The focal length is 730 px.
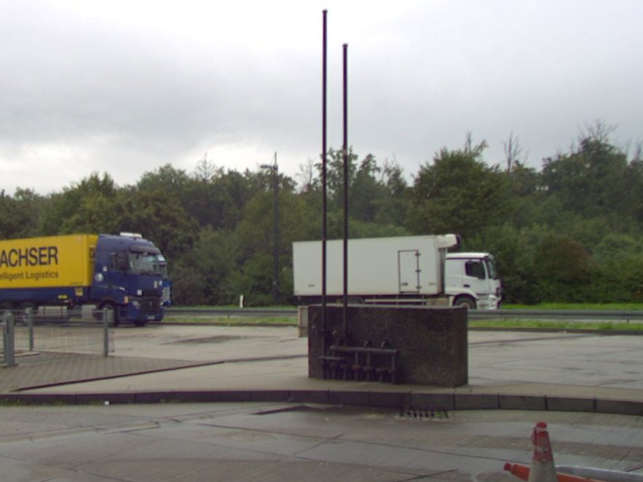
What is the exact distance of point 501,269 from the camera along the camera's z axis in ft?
141

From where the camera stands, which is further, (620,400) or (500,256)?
(500,256)

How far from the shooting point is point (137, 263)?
31959mm

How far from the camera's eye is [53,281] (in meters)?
30.9

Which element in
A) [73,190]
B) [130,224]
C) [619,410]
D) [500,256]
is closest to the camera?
[619,410]

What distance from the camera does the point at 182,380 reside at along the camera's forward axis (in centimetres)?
1053

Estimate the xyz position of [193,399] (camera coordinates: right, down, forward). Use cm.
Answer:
(-165, 201, 929)

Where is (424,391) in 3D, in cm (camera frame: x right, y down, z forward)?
(127, 186, 963)

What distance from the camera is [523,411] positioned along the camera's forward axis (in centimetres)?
910

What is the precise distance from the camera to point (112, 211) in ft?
173

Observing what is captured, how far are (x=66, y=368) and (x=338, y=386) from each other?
200 inches

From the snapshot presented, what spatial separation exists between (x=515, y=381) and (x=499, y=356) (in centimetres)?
551

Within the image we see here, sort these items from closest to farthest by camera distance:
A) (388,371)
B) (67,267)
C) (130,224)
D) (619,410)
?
1. (619,410)
2. (388,371)
3. (67,267)
4. (130,224)

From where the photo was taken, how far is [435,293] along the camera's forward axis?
37358 mm

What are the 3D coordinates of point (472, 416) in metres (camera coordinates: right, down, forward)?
(1.72, 2.01, 8.98)

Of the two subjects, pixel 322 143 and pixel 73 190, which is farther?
pixel 73 190

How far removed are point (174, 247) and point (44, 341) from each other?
37.6m

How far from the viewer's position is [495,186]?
152 feet

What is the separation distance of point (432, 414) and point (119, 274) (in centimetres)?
2262

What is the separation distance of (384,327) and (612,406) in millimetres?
2841

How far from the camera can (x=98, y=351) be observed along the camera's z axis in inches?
549

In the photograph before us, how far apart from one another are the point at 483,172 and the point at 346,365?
121 ft

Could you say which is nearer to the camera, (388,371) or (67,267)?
(388,371)
